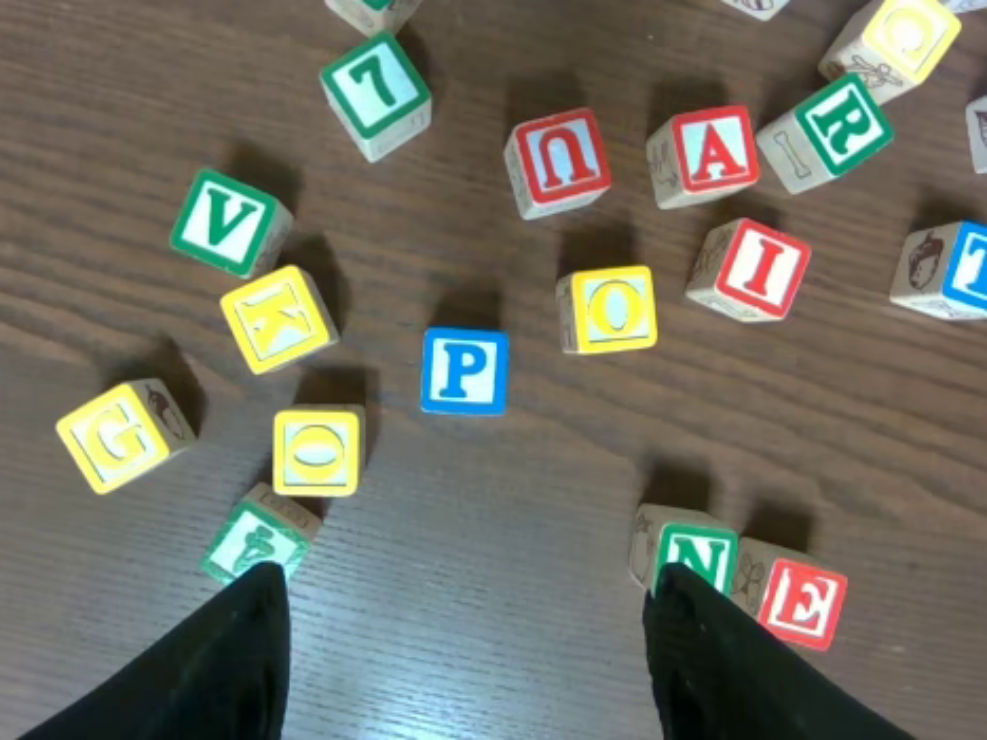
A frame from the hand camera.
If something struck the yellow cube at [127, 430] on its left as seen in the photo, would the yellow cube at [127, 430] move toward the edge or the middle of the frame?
the middle

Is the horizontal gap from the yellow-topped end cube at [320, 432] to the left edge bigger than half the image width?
no

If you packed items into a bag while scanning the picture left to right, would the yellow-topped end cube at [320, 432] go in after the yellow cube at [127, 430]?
yes

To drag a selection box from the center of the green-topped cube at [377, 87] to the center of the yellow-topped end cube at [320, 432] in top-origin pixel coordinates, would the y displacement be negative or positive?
positive

